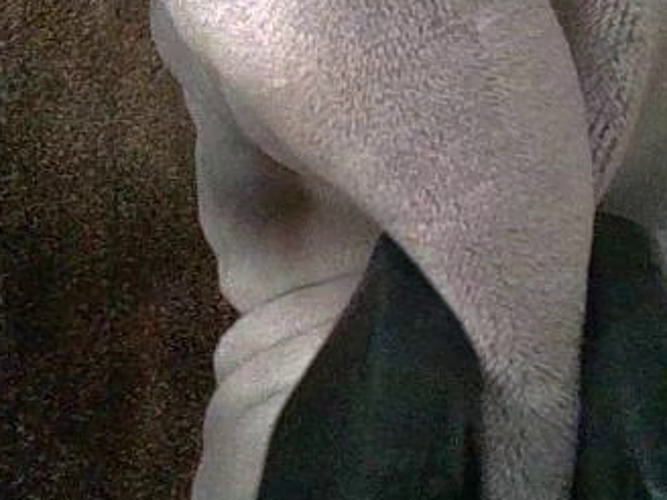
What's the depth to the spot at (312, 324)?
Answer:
0.127 m
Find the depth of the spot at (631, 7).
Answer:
0.076 m
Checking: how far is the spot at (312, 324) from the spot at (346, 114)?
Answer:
0.062 m
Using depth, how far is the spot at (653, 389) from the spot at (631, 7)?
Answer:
0.038 m
